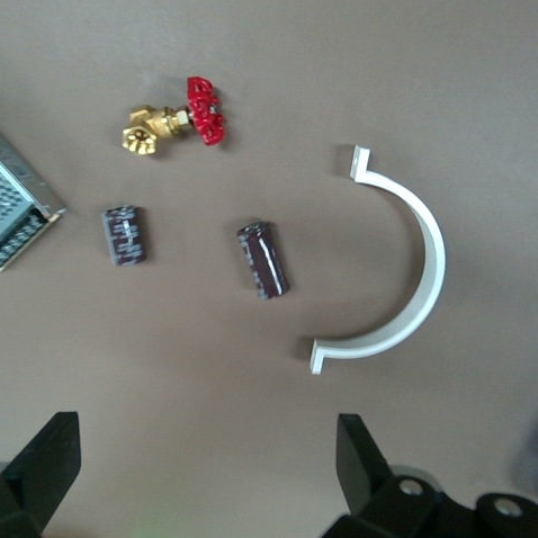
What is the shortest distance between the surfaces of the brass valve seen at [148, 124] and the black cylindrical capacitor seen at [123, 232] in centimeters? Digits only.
4.7
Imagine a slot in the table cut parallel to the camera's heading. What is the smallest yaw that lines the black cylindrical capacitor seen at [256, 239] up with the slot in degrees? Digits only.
18
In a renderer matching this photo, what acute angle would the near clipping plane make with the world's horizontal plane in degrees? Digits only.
18
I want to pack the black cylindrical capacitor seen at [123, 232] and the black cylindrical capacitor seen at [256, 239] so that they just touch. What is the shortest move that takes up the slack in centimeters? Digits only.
8.1
